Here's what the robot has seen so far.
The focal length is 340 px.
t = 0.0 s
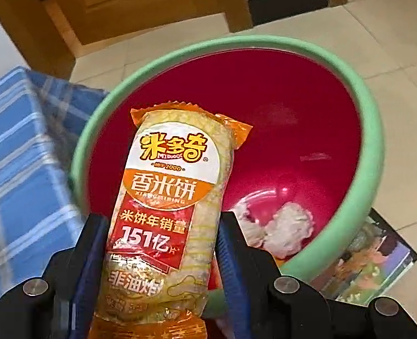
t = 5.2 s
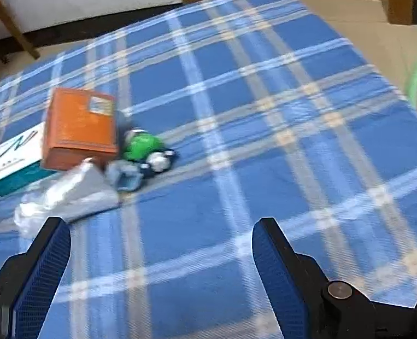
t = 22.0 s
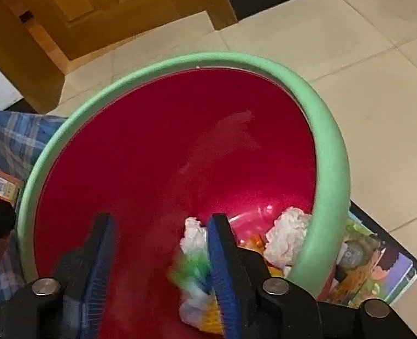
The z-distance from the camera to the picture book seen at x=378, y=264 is 36.0 cm.
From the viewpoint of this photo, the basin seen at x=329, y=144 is 16.1 cm away.
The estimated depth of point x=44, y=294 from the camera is 6.9 cm.
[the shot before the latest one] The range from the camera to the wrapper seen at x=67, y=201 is 20.3 cm.
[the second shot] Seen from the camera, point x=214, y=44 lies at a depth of 31.8 cm.
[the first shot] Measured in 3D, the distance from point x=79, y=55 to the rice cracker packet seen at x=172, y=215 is 170.6 cm.
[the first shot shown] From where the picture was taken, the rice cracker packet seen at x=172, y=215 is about 11.1 cm away.
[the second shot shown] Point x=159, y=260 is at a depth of 19.2 cm.
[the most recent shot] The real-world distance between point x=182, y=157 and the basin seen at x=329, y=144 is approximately 20.6 cm.
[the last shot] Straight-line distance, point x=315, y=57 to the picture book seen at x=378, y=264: 78.8 cm.
